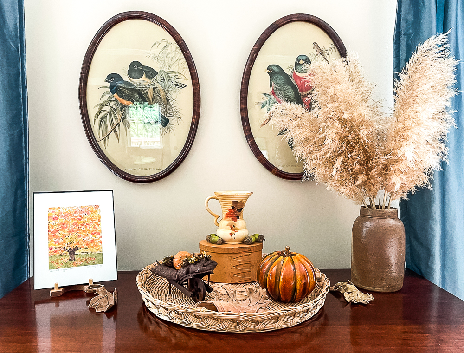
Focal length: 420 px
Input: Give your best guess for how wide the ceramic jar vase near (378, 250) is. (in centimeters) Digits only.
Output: 15
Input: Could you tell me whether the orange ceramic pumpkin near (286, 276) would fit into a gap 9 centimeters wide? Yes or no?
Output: No.
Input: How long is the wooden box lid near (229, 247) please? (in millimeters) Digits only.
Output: 185
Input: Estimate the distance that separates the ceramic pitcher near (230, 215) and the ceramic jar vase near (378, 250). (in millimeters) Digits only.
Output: 437
